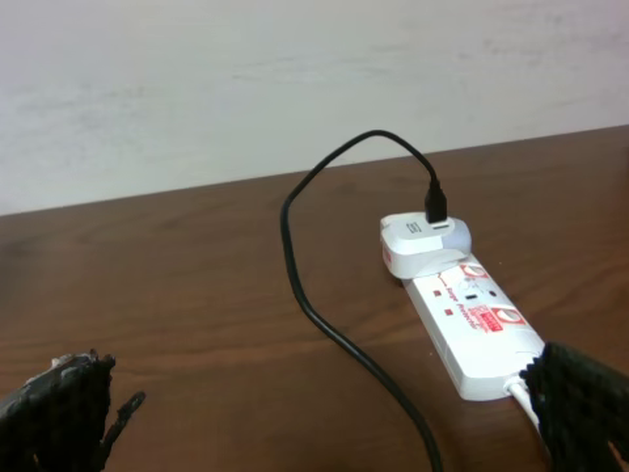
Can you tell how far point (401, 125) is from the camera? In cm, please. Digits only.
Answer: 60.9
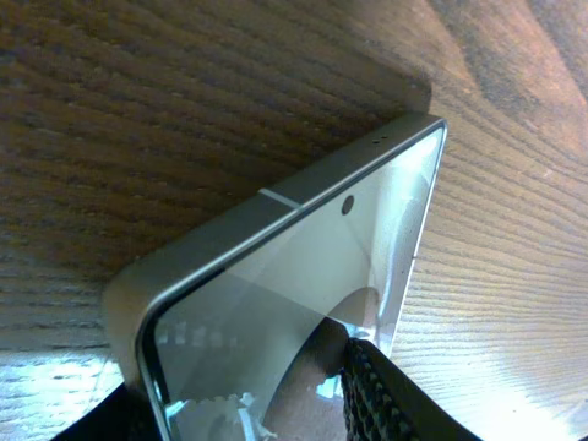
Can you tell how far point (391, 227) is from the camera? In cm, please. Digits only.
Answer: 9.3
